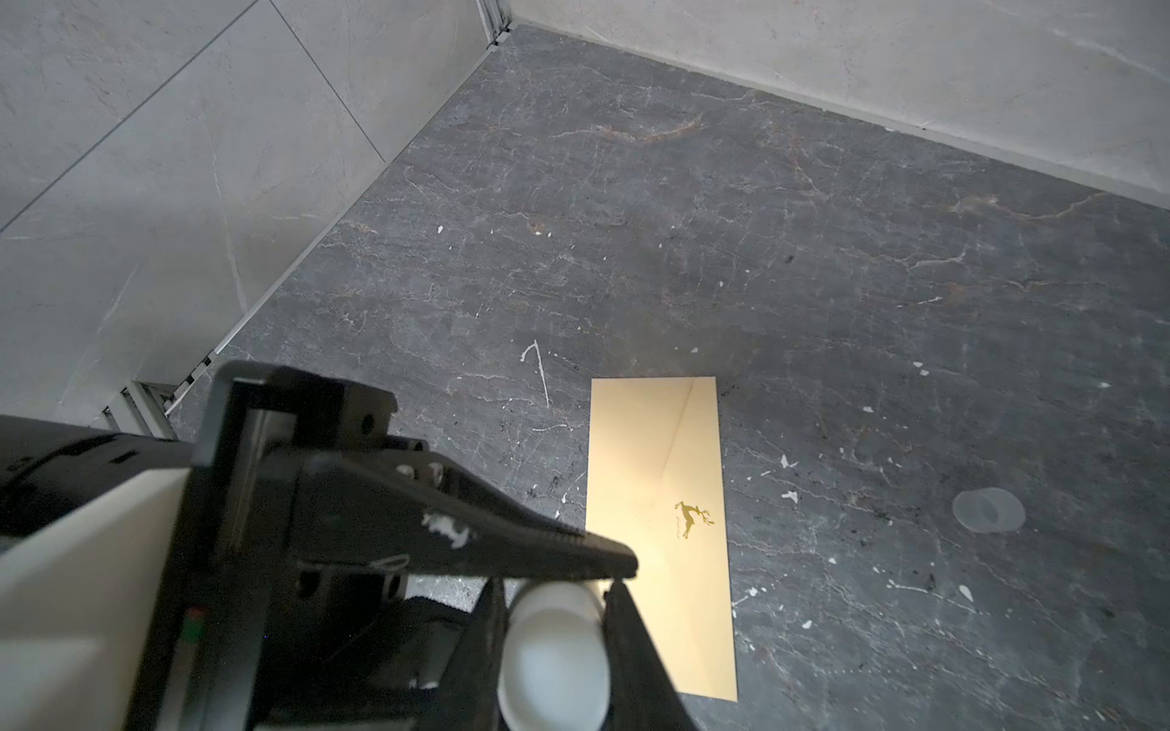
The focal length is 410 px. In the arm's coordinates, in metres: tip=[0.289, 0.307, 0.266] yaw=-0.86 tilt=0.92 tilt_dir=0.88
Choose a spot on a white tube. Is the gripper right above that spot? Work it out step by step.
White tube: at (549, 665)
Where the gripper would land: (554, 599)
Error right in the picture: about 0.003 m
Error up in the picture: about -0.009 m
Picture right, in the arm's axes = (cos(yaw), sin(yaw)) = (cos(-0.86), sin(-0.86)) = (0.652, -0.758)
Picture up, in the arm's axes = (-sin(yaw), cos(yaw)) = (0.758, 0.652)
Move = error right * picture right + error up * picture up = 0.003 * (0.652, -0.758) + (-0.009) * (0.758, 0.652) = (-0.005, -0.008) m
New position = tip + move = (0.289, 0.307) + (-0.005, -0.008) = (0.284, 0.299) m
Length of the move = sqrt((-0.005)^2 + (-0.008)^2) = 0.009 m
Lined up (within 0.02 m)? 0.009 < 0.02, so yes
